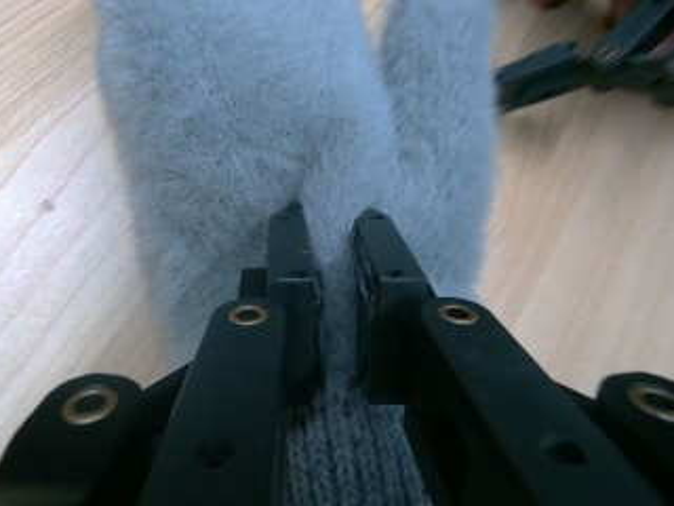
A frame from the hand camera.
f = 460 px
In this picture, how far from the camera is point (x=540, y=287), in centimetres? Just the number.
19
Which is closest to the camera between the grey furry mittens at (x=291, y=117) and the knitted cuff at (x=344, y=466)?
knitted cuff
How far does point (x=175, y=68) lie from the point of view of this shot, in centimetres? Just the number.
13
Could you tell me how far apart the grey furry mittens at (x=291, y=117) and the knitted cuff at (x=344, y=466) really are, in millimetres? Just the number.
90
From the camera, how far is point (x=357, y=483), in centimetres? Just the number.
9
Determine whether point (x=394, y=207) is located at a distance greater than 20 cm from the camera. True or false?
false
